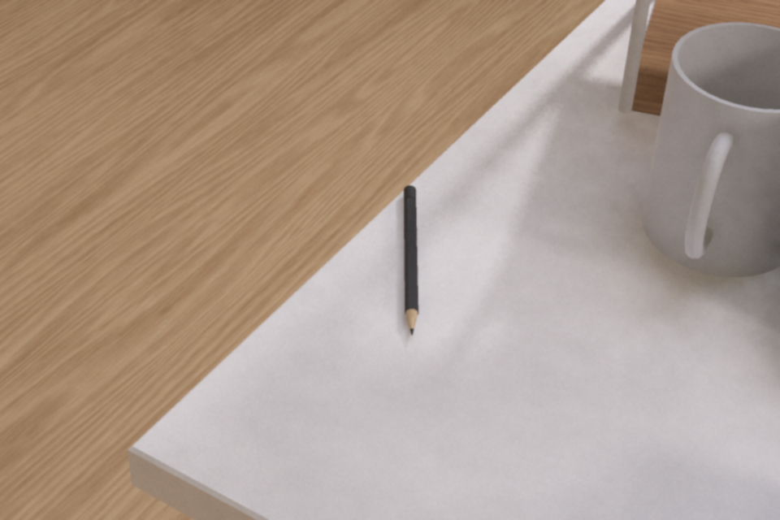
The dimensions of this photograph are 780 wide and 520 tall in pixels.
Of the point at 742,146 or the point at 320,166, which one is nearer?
the point at 742,146

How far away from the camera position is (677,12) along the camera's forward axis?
40.73 inches

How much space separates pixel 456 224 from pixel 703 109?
165 millimetres

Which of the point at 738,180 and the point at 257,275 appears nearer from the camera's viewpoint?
the point at 738,180

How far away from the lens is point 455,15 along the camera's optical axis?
2.560 meters

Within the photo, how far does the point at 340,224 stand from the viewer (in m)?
2.092

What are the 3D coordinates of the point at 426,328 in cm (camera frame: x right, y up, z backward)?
(2.0, -3.7, -78.2)

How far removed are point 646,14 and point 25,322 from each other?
48.00 inches

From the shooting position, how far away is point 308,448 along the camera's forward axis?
0.713 meters

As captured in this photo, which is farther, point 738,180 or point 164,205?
point 164,205

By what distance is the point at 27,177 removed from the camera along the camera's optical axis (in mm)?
2152

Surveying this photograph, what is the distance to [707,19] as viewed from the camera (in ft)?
3.373

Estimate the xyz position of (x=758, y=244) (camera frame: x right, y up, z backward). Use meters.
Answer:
(0.208, 0.009, -0.811)

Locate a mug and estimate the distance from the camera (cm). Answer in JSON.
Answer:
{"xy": [719, 153], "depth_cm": 75.2}

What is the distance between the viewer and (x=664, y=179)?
81.6 cm

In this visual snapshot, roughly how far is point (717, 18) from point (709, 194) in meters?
0.317

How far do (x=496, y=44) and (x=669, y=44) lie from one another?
1505 millimetres

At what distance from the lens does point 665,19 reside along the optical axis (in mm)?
1026
